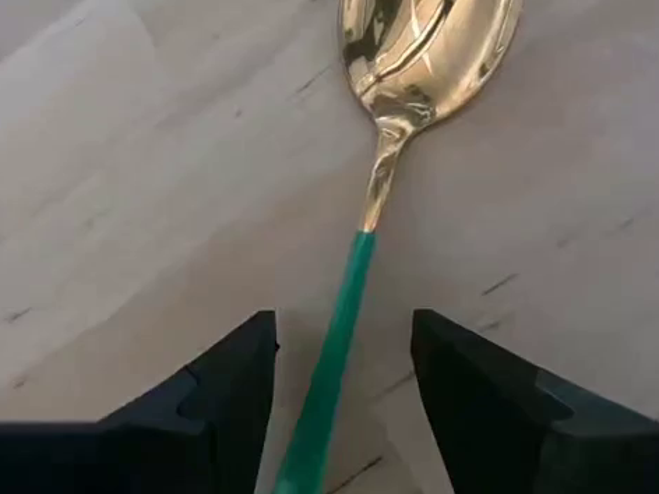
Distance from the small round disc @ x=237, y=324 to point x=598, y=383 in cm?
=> I can't find the small round disc in this picture.
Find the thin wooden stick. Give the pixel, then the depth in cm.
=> I can't answer that: there isn't a thin wooden stick in the photo.
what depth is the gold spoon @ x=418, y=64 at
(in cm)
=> approximately 11.2 centimeters
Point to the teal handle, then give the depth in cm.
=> x=342, y=309, 10.9 centimeters
